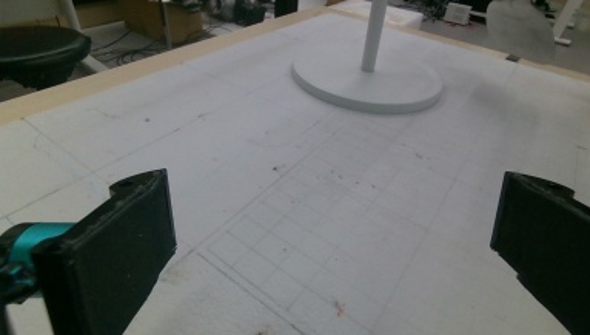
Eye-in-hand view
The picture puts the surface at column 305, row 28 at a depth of 0.630 meters.
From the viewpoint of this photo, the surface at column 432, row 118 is 0.400 meters away.
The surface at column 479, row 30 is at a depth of 2.924 meters.
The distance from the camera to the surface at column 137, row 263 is 0.075 meters.
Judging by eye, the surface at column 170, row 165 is 0.300 meters from the camera.
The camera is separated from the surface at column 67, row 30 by 1.110 meters.
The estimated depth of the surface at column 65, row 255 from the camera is 0.055 meters.
